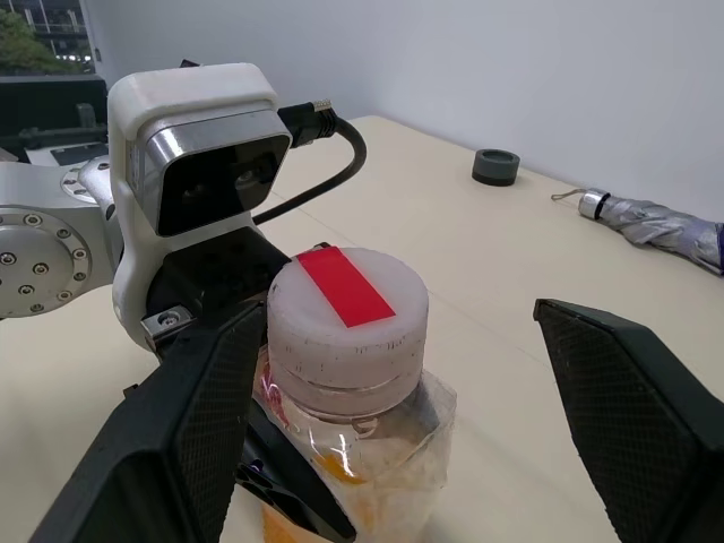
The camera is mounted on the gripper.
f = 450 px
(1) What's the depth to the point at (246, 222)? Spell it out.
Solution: one hundred eighty-two millimetres
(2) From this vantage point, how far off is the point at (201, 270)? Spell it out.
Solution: one hundred sixty-two millimetres
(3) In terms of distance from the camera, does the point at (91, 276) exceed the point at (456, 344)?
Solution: no
